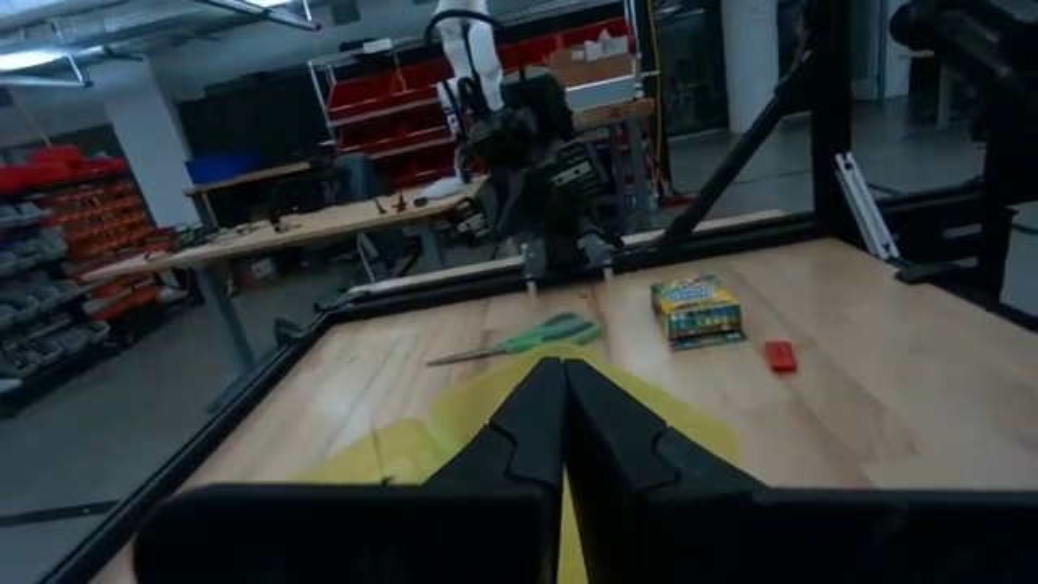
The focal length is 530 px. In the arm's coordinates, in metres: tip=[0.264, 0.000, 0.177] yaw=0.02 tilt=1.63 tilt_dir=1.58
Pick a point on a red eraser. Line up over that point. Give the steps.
Red eraser: at (780, 354)
Spot straight below the gripper: below the picture
Error right in the picture: about 0.184 m
Error up in the picture: about 0.324 m
Picture right, in the arm's axes = (cos(yaw), sin(yaw)) = (cos(0.02), sin(0.02)) = (1.000, 0.020)
Picture up, in the arm's axes = (-sin(yaw), cos(yaw)) = (-0.020, 1.000)
Move = error right * picture right + error up * picture up = 0.184 * (1.000, 0.020) + 0.324 * (-0.020, 1.000) = (0.178, 0.328) m
Goal = tip + move = (0.264, 0.000) + (0.178, 0.328) = (0.442, 0.328) m
Length of the move = sqrt(0.178^2 + 0.328^2) = 0.373 m
Lined up to begin with (within 0.02 m)? 0.373 >= 0.02, so no
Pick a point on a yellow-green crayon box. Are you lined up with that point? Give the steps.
Yellow-green crayon box: at (698, 309)
Spot straight below the gripper: below the picture
Error right in the picture: about 0.137 m
Error up in the picture: about 0.397 m
Picture right, in the arm's axes = (cos(yaw), sin(yaw)) = (cos(0.02), sin(0.02)) = (1.000, 0.020)
Picture up, in the arm's axes = (-sin(yaw), cos(yaw)) = (-0.020, 1.000)
Move = error right * picture right + error up * picture up = 0.137 * (1.000, 0.020) + 0.397 * (-0.020, 1.000) = (0.129, 0.400) m
Goal = tip + move = (0.264, 0.000) + (0.129, 0.400) = (0.393, 0.400) m
Length of the move = sqrt(0.129^2 + 0.400^2) = 0.420 m
Lined up (within 0.02 m)? 0.420 >= 0.02, so no
